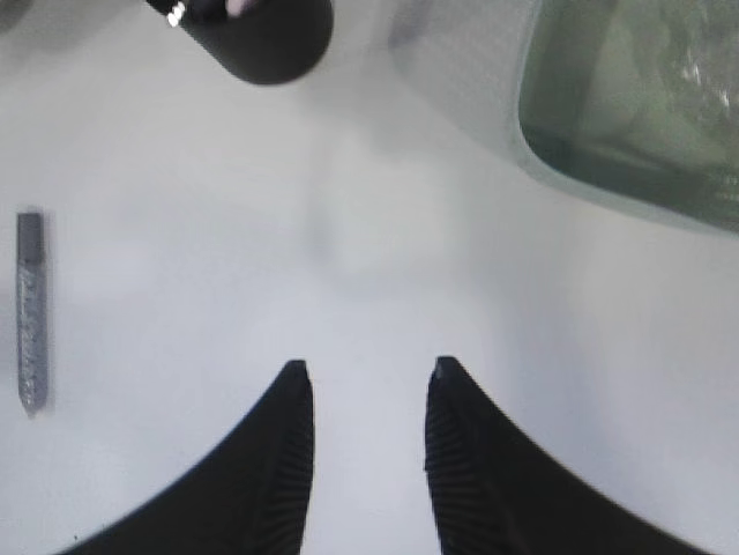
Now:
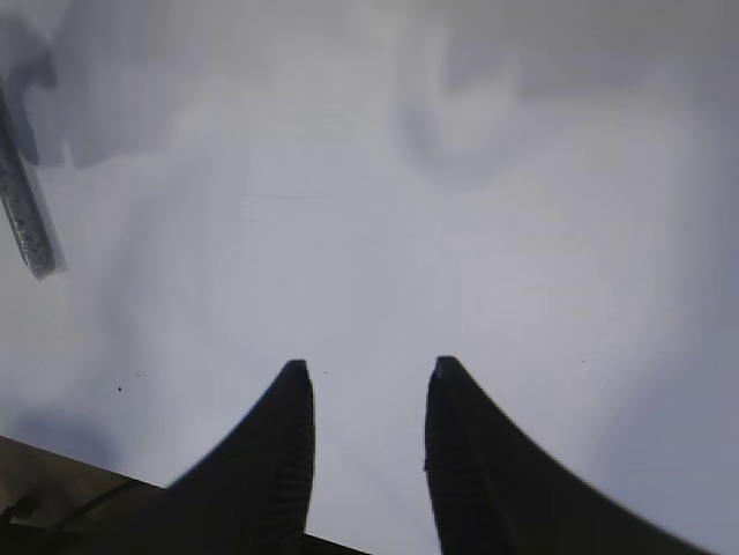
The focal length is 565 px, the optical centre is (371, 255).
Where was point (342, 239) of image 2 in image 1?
[351, 424]
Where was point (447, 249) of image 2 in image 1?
hidden
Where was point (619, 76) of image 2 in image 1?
[576, 342]
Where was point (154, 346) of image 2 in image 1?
[134, 501]
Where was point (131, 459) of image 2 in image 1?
out of view
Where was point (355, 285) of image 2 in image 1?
[354, 464]
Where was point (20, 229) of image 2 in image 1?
[29, 370]
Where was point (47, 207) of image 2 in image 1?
[61, 352]
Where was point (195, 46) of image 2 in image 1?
[261, 250]
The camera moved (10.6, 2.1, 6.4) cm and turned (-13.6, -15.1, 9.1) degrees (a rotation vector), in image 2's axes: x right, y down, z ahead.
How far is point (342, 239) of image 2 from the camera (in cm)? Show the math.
Same point in image 1: (351, 424)
Lens distortion: small
With the camera's turn undone = (351, 424) rotated by (13.6, 15.1, -9.1) degrees = (516, 277)
Shift in x = 516 − 342 = 174 px
Pixels from centre = 516 − 371 = 145 px
Depth = (focal length × move right − pixels from centre × move ahead) ÷ shift = (565 × 10.6 − 145 × 6.4) ÷ 174 = (5989 − 928) ÷ 174 = 5061 ÷ 174 = 29.1 cm
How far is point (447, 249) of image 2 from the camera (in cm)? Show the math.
Same point in image 1: hidden, so can't triangulate
Depth by eye ≈ 27.3 cm
